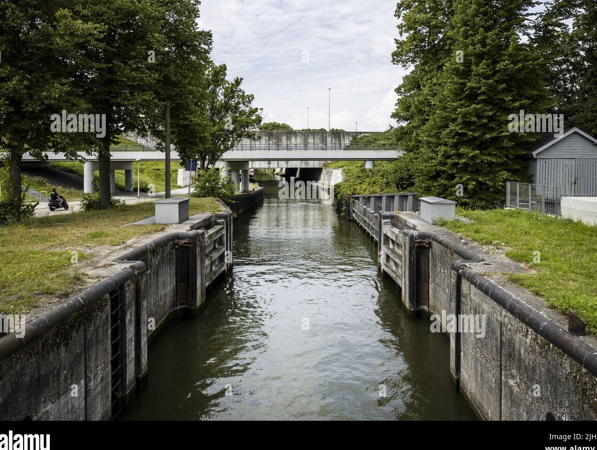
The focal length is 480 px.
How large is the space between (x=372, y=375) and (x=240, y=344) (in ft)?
11.4

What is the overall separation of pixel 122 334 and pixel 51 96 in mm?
9515

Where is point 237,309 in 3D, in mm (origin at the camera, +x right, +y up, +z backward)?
(-1852, -2552, -14590)

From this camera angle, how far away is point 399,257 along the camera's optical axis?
1592 centimetres

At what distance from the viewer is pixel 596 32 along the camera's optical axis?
27.0 meters

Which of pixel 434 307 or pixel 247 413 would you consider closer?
pixel 247 413

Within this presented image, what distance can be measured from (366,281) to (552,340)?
41.4 feet

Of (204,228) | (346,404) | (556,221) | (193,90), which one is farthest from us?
(193,90)

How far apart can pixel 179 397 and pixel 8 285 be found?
3.52m

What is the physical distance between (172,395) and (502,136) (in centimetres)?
1911

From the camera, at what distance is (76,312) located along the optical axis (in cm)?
667

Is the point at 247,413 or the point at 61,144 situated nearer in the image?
the point at 247,413

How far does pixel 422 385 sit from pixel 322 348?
8.75ft

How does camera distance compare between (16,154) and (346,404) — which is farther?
(16,154)

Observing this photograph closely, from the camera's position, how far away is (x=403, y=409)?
8535mm

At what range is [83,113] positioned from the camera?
56.0 ft

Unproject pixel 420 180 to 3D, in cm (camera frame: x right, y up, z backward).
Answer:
(635, 234, -2479)

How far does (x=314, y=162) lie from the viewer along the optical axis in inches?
2924

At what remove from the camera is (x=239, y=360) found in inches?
423

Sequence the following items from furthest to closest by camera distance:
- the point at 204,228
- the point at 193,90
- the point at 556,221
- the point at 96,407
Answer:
the point at 193,90, the point at 204,228, the point at 556,221, the point at 96,407

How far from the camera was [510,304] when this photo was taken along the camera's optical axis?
660 centimetres

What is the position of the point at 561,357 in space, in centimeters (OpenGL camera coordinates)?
(291, -146, -528)

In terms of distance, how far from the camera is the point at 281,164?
246ft
